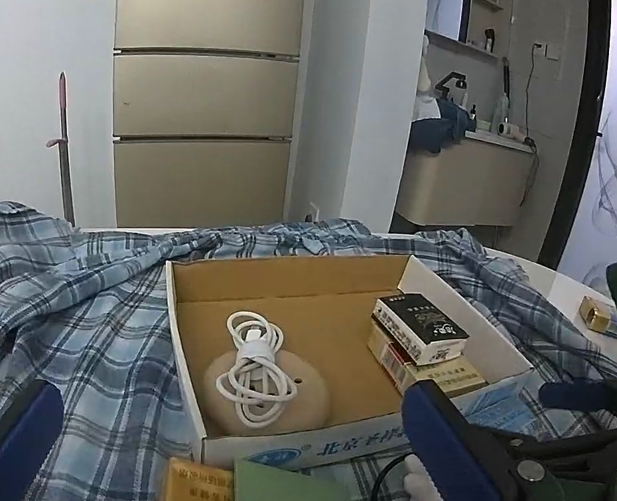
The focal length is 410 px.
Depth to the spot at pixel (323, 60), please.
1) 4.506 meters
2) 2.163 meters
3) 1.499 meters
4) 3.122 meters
3
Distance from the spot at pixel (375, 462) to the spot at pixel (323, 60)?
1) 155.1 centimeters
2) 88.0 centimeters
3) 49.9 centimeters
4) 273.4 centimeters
1
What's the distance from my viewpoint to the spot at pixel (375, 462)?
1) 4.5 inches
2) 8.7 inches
2
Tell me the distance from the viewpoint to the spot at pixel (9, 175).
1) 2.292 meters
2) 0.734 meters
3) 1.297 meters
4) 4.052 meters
3
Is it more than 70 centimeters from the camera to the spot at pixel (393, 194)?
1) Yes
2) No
1
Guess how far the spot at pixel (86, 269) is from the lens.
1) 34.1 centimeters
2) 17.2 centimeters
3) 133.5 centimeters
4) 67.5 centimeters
1
